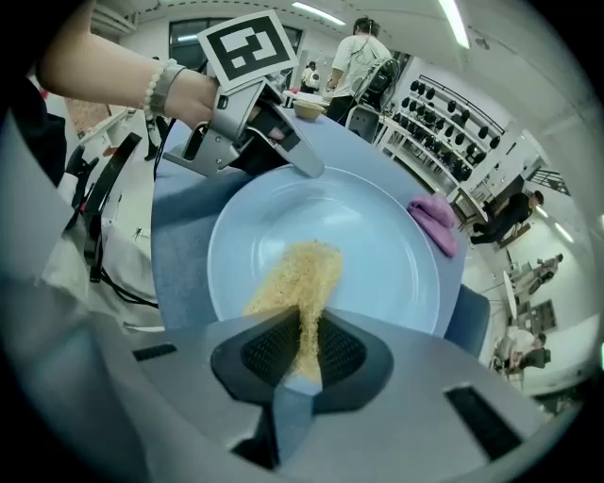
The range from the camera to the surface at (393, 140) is 231 centimetres.
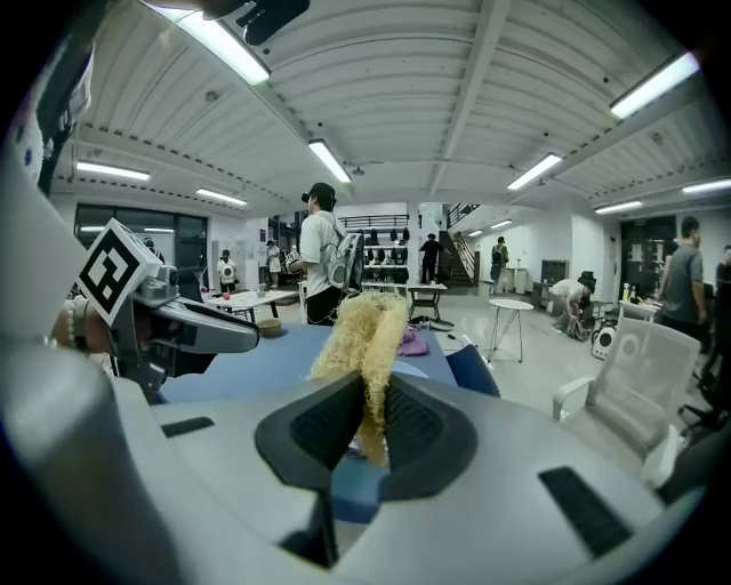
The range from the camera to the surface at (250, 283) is 405 centimetres.
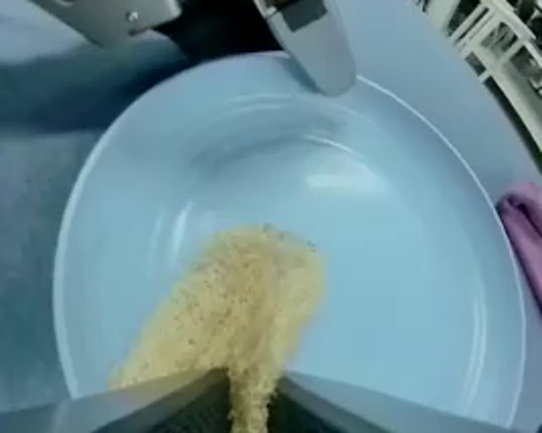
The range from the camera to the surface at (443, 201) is 21 centimetres.
